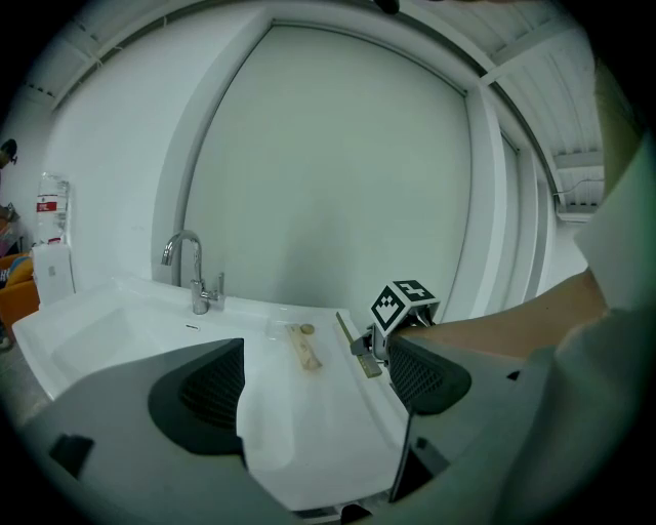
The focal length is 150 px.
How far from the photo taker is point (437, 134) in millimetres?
642

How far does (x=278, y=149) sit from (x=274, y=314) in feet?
2.15

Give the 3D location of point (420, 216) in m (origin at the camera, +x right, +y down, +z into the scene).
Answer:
(0.490, -0.237, 0.708)

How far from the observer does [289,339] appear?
42.0 centimetres

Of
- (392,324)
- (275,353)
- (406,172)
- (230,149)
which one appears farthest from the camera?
(406,172)

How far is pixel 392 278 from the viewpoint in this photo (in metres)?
0.74

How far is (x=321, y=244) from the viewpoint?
0.65m

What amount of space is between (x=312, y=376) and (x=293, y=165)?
723 mm

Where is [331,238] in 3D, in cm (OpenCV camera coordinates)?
(2.4, -10.4, 65.1)

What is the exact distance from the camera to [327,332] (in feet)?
1.58

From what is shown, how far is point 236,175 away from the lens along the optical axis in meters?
0.54

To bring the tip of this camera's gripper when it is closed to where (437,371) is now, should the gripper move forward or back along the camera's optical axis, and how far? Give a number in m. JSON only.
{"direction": "back", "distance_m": 0.064}

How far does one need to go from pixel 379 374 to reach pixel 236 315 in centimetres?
45.0

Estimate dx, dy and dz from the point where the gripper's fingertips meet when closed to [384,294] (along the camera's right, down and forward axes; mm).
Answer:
(81, -5, 113)

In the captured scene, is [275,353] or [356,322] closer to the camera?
[275,353]

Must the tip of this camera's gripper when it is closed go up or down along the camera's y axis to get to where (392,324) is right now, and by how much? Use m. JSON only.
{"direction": "down", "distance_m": 0.031}

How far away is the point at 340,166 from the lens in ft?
1.98

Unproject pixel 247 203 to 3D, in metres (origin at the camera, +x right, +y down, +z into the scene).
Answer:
(-0.319, -0.242, 0.569)

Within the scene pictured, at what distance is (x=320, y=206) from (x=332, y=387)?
608 mm

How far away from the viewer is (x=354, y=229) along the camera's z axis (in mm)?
660

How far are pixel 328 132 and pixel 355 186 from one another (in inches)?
10.79

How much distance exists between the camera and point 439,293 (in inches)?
32.48

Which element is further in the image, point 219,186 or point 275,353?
point 219,186

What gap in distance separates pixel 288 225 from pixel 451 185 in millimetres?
956

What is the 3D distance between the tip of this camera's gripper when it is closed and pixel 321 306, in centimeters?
60.1

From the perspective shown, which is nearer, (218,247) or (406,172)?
(218,247)

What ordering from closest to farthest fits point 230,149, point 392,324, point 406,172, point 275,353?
point 392,324
point 275,353
point 230,149
point 406,172
